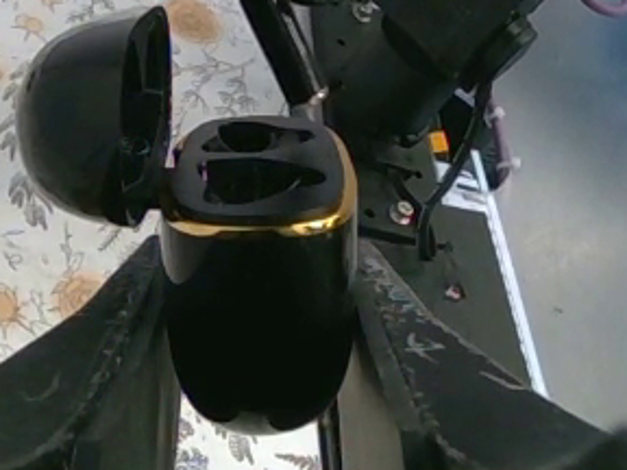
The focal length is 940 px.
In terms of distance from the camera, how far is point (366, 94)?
0.552m

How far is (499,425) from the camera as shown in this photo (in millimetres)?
78

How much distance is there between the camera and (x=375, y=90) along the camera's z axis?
54.9cm

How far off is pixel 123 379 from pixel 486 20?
1.407 feet

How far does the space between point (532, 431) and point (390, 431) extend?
0.037ft

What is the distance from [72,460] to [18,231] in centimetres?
38.2

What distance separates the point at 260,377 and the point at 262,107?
46.4 centimetres

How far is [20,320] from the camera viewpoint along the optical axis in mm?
405

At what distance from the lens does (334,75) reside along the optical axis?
22.88 inches

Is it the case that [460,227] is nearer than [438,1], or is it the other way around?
[438,1]

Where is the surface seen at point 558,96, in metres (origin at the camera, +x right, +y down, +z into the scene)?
(0.186, -0.107, 0.717)

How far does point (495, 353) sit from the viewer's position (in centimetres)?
52.3

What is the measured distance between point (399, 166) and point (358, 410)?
1.511ft

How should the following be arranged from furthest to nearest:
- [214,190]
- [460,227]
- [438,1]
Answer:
[460,227] → [438,1] → [214,190]

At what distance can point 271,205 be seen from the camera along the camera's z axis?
0.101m

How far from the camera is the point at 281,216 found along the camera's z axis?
0.324 ft

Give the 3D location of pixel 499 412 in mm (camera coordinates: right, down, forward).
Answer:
(16, 15, 82)

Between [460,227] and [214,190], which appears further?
[460,227]

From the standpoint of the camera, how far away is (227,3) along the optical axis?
59.7 cm

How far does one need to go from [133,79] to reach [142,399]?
0.140 feet

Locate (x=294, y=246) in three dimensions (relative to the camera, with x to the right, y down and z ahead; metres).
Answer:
(-0.002, 0.001, 0.098)

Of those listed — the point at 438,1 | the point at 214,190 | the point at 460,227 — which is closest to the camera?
the point at 214,190

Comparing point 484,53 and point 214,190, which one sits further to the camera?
point 484,53
